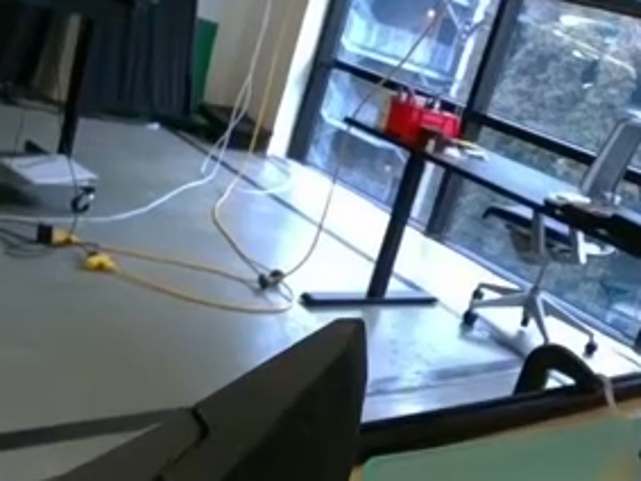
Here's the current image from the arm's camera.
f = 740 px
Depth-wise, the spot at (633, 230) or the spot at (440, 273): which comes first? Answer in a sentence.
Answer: For the spot at (633, 230) versus the spot at (440, 273), closer to the camera is the spot at (633, 230).
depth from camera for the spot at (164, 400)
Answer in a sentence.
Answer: Measured from the camera, the spot at (164, 400) is 2.17 metres away.
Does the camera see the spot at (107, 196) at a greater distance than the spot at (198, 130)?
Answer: no
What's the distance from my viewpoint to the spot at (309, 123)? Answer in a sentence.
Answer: The depth at the spot at (309, 123) is 5.30 metres.
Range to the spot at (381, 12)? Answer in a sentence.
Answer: The spot at (381, 12) appears at a camera distance of 4.89 metres.
